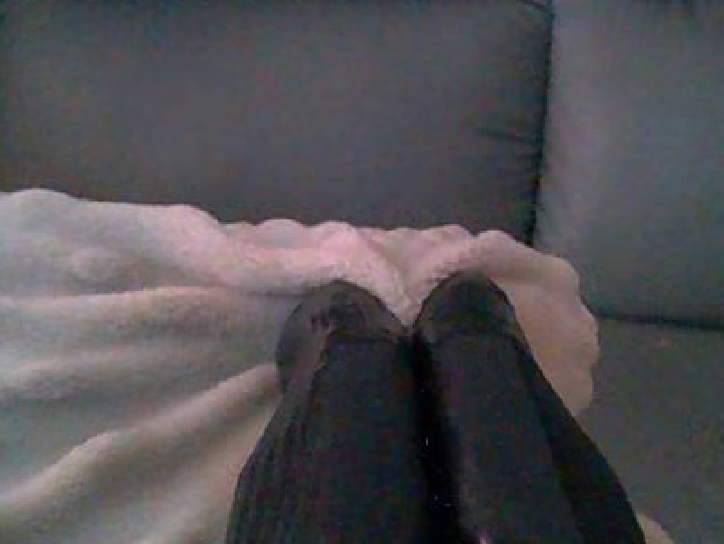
Input: Compare the depth of the point at (31, 286) and the point at (181, 114); which is closer to the camera?
Output: point at (31, 286)
Input: Would the point at (472, 380) be farther from the viewpoint than the point at (686, 461)? True or false?
Output: False.
Input: How do the point at (450, 299) and the point at (325, 123) compare, which is closer to the camera?
Output: point at (450, 299)
